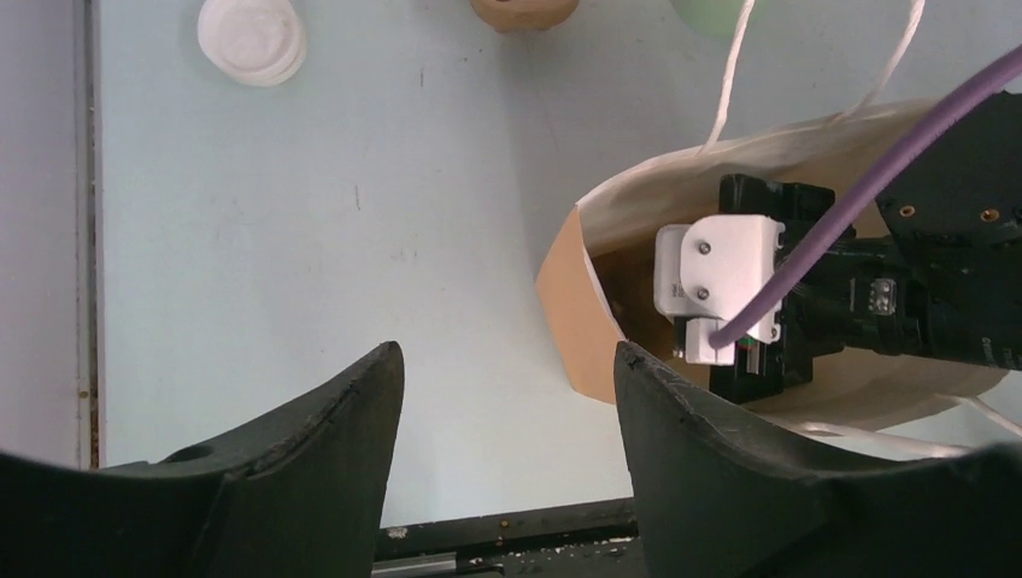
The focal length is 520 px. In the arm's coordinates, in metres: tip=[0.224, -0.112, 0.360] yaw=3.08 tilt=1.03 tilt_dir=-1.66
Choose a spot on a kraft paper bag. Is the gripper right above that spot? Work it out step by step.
Kraft paper bag: at (903, 378)
Where the gripper would land: (492, 364)
Offset right in the picture ≈ 0.236 m
Offset up in the picture ≈ -0.010 m
Picture right, in the arm's axes = (cos(yaw), sin(yaw)) = (cos(3.08), sin(3.08)) = (-0.998, 0.062)
Picture up, in the arm's axes = (-sin(yaw), cos(yaw)) = (-0.062, -0.998)
Move = offset right × picture right + offset up × picture up = 0.236 × (-0.998, 0.062) + (-0.010) × (-0.062, -0.998) = (-0.235, 0.025) m
New position = tip + move = (0.224, -0.112) + (-0.235, 0.025) = (-0.011, -0.087) m
Distance to move = √((-0.235)² + 0.025²) = 0.236 m
Lined up (within 0.02 m)? 0.236 ≥ 0.02, so no
